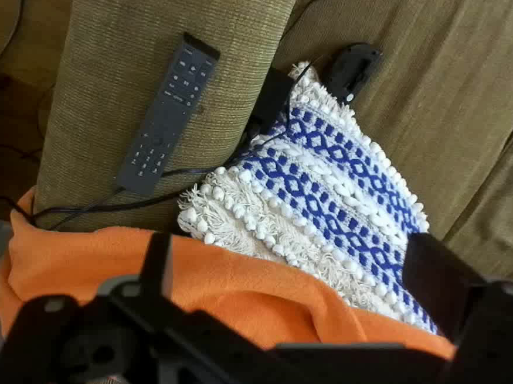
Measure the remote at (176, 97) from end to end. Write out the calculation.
True span ≈ 18.0 cm
Endpoints: (131, 191), (203, 43)
Span in the image = √((203 - 131)² + (191 - 43)²) = 165 px
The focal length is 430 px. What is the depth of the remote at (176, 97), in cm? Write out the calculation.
Distance from the camera = focal length · true span / span in the image = 430 · 18.0 / 165 = 46.9 cm
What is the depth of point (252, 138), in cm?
64.0
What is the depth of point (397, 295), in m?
0.586
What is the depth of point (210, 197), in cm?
52.1
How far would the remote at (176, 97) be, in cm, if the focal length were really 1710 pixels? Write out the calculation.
Distance from the camera = focal length · true span / span in the image = 1710 · 18.0 / 165 = 186.5 cm
